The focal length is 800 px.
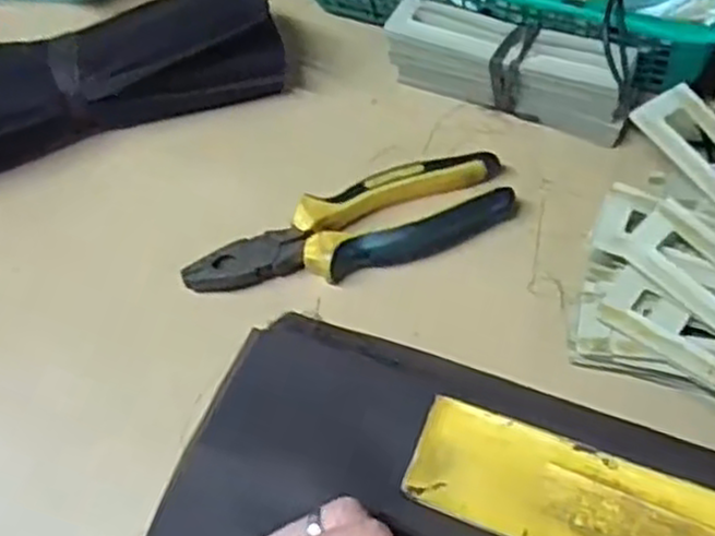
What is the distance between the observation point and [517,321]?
446 mm

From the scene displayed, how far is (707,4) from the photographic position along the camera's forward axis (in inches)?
17.91

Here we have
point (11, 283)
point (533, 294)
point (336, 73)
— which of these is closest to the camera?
point (533, 294)

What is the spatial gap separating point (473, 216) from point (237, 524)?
0.769 feet

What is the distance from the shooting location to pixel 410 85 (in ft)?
1.863

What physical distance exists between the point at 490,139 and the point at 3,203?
0.332 metres

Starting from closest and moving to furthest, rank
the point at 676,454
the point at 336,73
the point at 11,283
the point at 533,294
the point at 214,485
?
the point at 214,485 < the point at 676,454 < the point at 533,294 < the point at 11,283 < the point at 336,73

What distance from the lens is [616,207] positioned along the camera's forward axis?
1.418 feet

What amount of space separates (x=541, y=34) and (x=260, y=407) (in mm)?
310

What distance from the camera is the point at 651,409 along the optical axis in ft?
1.354

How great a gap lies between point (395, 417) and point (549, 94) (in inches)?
9.87

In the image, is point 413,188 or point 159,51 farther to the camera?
point 159,51

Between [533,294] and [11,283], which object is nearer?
[533,294]

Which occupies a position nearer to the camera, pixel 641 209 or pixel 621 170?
pixel 641 209

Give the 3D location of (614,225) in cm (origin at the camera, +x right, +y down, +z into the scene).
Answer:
(14.0, -2.3, 42.9)

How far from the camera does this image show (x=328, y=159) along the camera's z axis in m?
0.545

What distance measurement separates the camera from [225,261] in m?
0.488

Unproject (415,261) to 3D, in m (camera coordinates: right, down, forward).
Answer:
(0.035, -0.004, 0.476)

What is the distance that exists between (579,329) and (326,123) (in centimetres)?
23.8

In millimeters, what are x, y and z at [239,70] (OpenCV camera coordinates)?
(-82, -139, 563)

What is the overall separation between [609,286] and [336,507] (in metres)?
0.205

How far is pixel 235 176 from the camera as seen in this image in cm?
54.7

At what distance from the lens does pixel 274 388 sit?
0.377m
